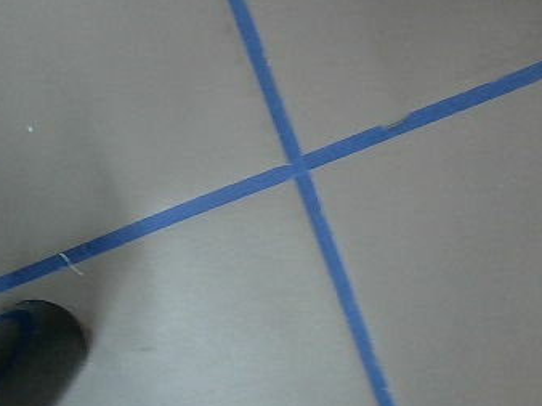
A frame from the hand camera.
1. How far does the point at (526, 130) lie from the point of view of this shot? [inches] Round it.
That's 18 inches.
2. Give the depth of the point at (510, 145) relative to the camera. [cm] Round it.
The point at (510, 145) sits about 45 centimeters away.
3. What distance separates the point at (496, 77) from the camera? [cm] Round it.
That's 44 centimeters.
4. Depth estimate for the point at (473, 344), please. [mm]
About 463 millimeters.
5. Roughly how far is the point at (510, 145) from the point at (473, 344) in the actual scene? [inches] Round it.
About 5 inches, straight-line.
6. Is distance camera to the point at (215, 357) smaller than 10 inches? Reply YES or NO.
NO
